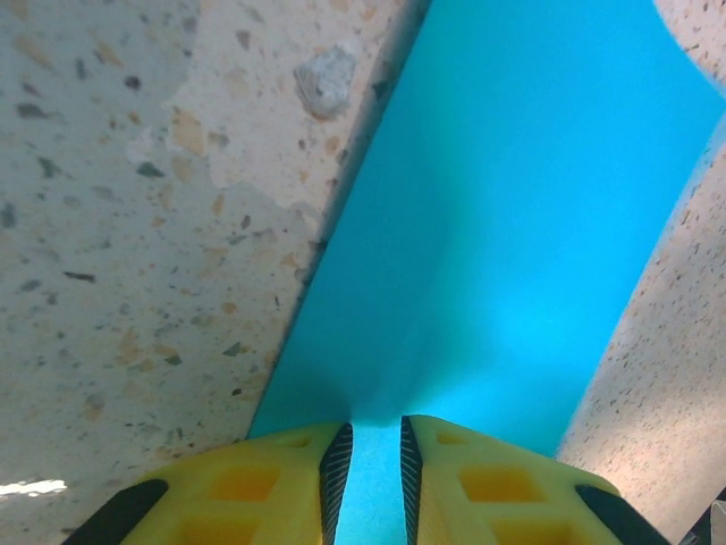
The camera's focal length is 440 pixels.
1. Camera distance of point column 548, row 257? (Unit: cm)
10.1
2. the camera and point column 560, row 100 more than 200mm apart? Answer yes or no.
no
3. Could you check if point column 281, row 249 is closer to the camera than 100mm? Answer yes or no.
yes
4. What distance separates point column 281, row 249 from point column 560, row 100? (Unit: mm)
58
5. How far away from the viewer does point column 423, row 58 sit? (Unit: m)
0.062
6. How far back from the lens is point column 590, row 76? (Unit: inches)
3.2
